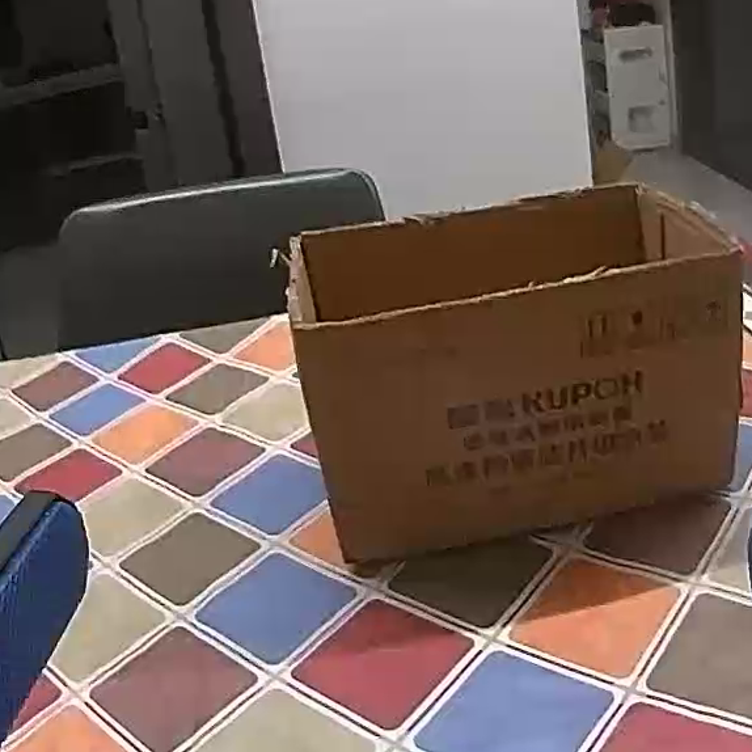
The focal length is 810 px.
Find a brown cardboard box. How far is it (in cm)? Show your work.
Location: (532, 362)
Edge pixels: (307, 402), (741, 334)
Span in the image = sqrt((741 - 307)**2 + (402 - 334)**2) = 439 px
Real span ~ 22.5 cm
Depth = focal length * real span / span in the image = 810 * 22.5 / 439 = 41.5 cm
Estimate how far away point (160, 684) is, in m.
0.356
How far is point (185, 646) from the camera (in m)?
0.380
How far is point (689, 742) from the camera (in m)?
0.289
